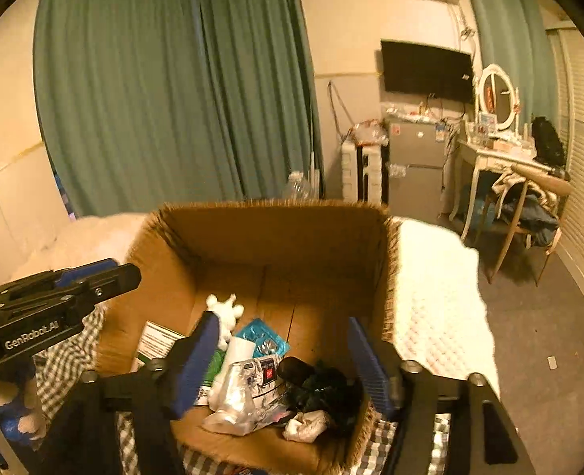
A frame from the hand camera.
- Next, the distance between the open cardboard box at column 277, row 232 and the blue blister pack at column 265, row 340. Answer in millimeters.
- 138 millimeters
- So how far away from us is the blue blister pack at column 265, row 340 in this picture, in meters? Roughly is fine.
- 0.29 meters
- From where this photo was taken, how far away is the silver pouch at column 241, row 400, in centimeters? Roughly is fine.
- 16 centimeters
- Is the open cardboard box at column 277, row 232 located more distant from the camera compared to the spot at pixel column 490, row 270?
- no
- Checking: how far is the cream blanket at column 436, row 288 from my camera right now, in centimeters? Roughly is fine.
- 30 centimeters
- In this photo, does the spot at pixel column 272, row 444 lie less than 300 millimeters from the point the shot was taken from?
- yes
